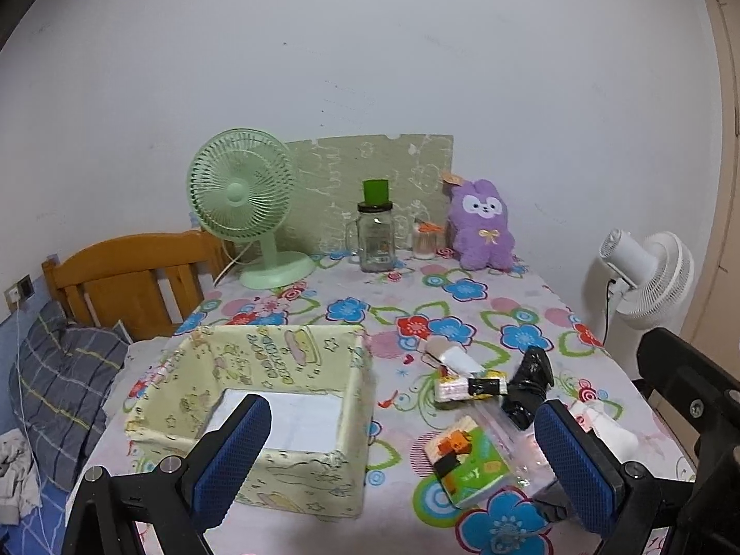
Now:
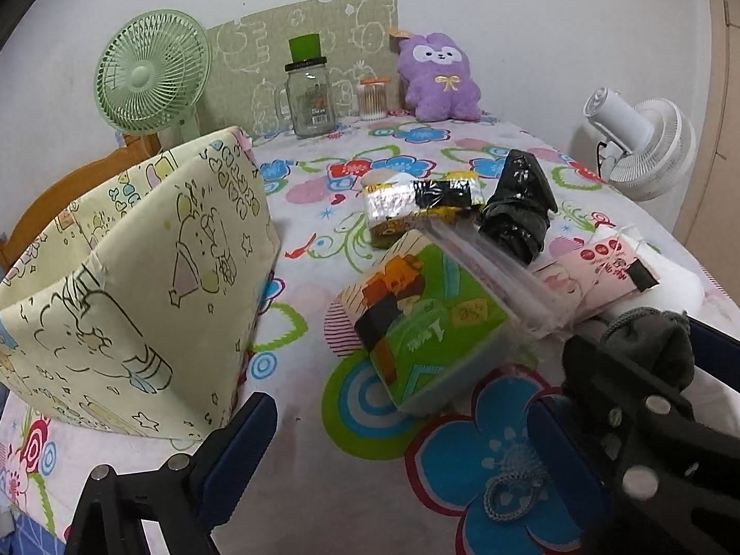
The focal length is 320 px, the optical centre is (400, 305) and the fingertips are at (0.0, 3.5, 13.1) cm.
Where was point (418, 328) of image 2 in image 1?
[467, 471]
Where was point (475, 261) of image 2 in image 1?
[497, 432]
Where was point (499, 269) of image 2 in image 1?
[509, 437]
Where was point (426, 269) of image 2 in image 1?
[473, 441]
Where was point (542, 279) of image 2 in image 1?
[532, 440]
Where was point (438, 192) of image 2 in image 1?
[481, 386]
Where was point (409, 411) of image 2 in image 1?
[458, 506]
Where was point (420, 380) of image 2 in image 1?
[466, 494]
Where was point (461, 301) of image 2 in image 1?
[488, 460]
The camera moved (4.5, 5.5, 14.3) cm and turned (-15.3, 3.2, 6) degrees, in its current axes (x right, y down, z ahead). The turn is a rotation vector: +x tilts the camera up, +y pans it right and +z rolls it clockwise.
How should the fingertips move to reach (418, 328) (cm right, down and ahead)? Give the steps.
Match in image 1: (467, 471)
Lens distortion: too large to triangulate
Depth by eye ≈ 12.3 cm
Right of the camera = (x - centre x) · depth / focal length = (418 - 400) · 12.3 / 320 = 0.7 cm
Down from the camera = (y - centre y) · depth / focal length = (328 - 305) · 12.3 / 320 = 0.9 cm
Offset = (right, down, depth) - fingertips = (0.7, 0.9, 12.3) - (0.0, 3.5, 13.1) = (0.7, -2.6, -0.8) cm
Between the fingers? no
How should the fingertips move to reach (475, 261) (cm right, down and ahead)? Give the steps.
Match in image 1: (497, 432)
Lens distortion: too large to triangulate
Depth by eye ≈ 15.5 cm
Right of the camera = (x - centre x) · depth / focal length = (475 - 400) · 15.5 / 320 = 3.6 cm
Down from the camera = (y - centre y) · depth / focal length = (261 - 305) · 15.5 / 320 = -2.1 cm
Offset = (right, down, depth) - fingertips = (3.6, -2.1, 15.5) - (0.0, 3.5, 13.1) = (3.6, -5.6, 2.4) cm
Between the fingers? no
